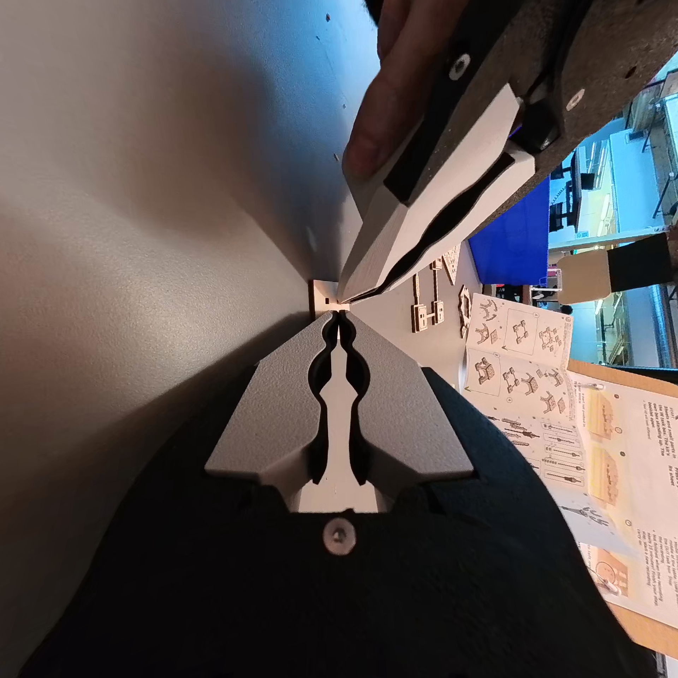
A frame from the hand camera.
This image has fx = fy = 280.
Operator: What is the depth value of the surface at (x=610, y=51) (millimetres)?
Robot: 84 millimetres
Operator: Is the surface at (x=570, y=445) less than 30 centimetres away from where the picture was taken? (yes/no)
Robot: No
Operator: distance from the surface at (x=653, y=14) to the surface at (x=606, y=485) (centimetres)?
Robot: 49.7 centimetres
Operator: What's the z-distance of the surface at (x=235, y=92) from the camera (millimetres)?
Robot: 108 millimetres
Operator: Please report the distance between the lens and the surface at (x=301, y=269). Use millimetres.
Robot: 139 millimetres
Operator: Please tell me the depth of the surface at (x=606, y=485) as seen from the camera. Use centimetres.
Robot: 38.2 centimetres
